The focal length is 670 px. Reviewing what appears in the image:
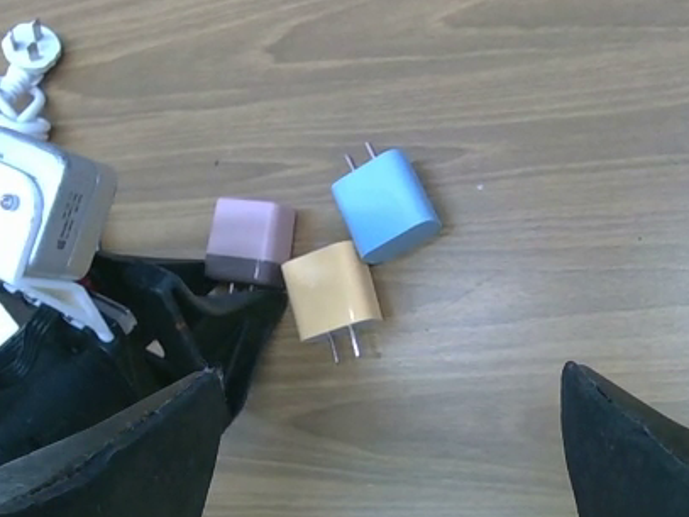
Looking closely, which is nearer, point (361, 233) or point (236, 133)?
point (361, 233)

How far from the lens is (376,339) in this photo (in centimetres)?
35.3

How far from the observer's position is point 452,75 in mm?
355

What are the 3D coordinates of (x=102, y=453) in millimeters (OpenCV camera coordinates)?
(-35, 28, 98)

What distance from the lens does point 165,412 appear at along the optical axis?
0.119 meters

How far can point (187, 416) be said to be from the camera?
129mm

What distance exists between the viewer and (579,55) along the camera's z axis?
327 mm

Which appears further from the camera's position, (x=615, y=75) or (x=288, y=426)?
(x=288, y=426)

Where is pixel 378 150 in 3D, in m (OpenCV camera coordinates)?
(0.019, -0.058, 0.367)

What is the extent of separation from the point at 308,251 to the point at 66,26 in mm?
245

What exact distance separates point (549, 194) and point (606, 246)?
0.126ft

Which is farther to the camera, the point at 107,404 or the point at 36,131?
the point at 36,131

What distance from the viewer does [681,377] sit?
0.288 m

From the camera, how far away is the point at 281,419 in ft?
1.217

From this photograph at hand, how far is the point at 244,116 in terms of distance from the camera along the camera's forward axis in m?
0.407

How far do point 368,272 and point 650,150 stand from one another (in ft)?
0.490

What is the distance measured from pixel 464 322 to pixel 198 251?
16.8 centimetres

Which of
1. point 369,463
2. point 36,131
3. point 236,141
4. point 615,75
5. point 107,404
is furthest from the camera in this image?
point 36,131

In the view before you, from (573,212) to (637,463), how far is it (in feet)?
0.798

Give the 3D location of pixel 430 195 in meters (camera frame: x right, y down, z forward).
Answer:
(0.046, -0.033, 0.351)

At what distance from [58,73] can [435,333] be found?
316mm

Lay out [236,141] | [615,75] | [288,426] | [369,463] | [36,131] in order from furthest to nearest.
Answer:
1. [36,131]
2. [236,141]
3. [288,426]
4. [369,463]
5. [615,75]

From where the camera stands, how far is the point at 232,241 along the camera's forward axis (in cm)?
36.7
